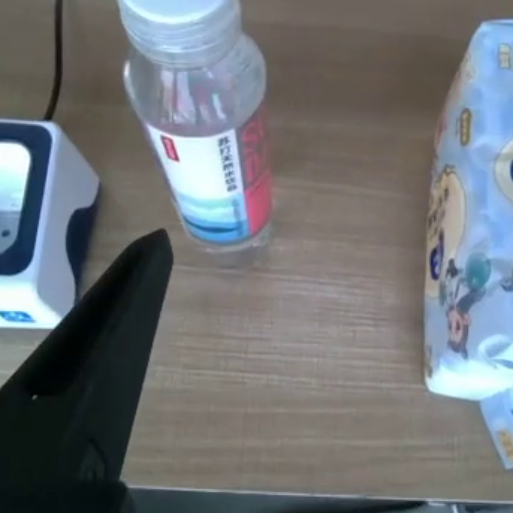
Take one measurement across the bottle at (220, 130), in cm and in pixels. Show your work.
Physical span: about 5.2 cm
Edges: (147, 135), (265, 127)
Span in pixels = sqrt((265 - 147)^2 + (135 - 127)^2) = 118 px
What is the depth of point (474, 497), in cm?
31.4
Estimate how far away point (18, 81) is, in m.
0.397
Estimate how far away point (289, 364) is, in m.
0.335
